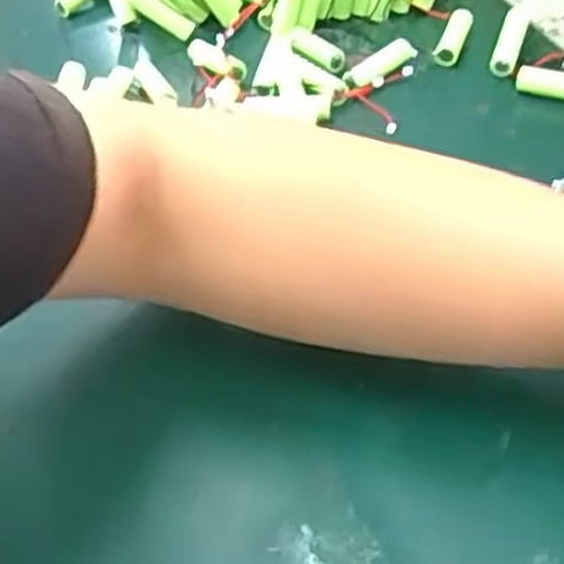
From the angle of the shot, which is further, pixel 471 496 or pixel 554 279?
pixel 471 496

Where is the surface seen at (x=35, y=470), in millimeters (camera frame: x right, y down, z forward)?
(-98, 75, 354)

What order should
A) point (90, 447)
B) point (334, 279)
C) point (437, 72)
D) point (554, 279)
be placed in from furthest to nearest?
point (437, 72)
point (90, 447)
point (334, 279)
point (554, 279)

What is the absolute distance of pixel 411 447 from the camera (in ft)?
1.103

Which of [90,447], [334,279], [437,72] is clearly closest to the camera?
[334,279]

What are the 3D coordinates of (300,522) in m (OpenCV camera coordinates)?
(0.007, 0.084, 0.313)

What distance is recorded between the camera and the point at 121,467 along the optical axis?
0.350 metres

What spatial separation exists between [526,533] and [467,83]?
0.304 metres

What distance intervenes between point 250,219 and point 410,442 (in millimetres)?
106

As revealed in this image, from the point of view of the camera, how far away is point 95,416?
1.224 feet

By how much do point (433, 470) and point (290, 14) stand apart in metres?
0.352

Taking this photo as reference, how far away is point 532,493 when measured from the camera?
0.316 m

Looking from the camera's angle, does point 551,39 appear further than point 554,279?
Yes

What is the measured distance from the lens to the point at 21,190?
10.34 inches

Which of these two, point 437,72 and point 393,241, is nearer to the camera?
point 393,241

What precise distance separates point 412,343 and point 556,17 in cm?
35.2

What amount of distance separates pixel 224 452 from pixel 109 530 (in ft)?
0.168

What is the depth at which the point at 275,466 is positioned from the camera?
33.5cm

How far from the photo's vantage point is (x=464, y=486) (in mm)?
321

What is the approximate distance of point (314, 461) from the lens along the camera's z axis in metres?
0.335

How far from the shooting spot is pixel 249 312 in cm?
33.5

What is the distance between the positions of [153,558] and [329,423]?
0.084 meters

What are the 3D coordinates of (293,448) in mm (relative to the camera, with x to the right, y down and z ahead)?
(5, 64, 340)
